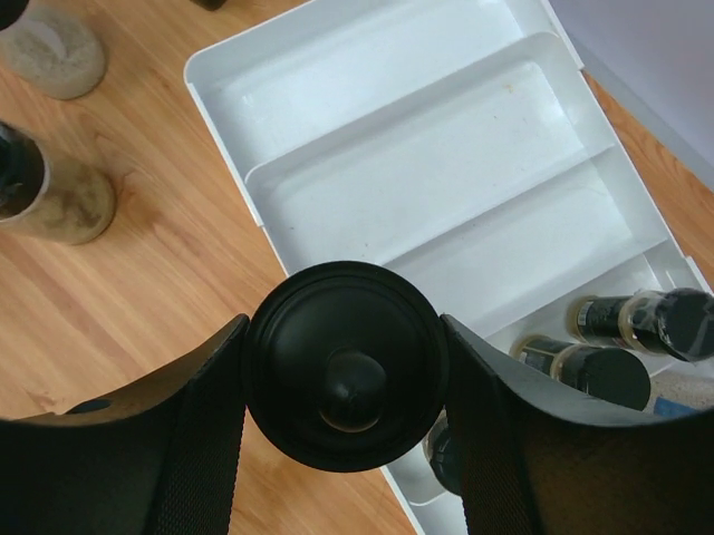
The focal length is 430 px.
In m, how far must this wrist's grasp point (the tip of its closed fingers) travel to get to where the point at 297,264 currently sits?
0.194

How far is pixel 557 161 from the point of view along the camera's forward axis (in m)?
0.352

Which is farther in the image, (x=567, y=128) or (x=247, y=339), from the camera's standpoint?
(x=567, y=128)

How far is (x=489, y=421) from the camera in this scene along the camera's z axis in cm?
9.0

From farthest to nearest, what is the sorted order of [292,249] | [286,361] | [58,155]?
[292,249] → [58,155] → [286,361]

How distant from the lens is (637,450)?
0.154 ft

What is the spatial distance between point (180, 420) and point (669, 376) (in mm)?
354

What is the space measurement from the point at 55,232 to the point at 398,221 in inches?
9.72

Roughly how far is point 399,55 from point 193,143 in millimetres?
184

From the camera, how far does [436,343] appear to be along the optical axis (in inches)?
5.01

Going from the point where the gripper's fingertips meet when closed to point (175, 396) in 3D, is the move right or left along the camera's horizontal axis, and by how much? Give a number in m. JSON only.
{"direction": "left", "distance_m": 0.031}

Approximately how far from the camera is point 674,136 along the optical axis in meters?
0.377

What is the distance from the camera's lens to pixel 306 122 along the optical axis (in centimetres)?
34.8

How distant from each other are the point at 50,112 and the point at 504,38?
0.378m

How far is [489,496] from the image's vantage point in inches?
3.60

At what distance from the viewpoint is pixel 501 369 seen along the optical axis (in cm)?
9.4

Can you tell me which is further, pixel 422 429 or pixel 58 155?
pixel 58 155

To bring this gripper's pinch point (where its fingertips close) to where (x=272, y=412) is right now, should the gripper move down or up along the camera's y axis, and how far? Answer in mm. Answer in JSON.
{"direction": "down", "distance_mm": 22}

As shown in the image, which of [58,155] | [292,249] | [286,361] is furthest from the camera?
[292,249]

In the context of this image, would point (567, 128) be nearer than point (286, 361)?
No

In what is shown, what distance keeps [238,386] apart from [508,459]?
0.070 metres

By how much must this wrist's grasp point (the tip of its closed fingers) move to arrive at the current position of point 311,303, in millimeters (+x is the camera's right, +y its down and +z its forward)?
(-11, -9, -24)

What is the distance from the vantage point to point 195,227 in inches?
13.46

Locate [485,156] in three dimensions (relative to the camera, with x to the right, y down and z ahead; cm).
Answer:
(10.8, -8.8, 35.0)

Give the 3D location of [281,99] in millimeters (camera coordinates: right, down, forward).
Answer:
(-57, -134, 349)

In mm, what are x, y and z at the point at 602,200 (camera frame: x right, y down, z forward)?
(205, -53, 350)

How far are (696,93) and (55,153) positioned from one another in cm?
47.3
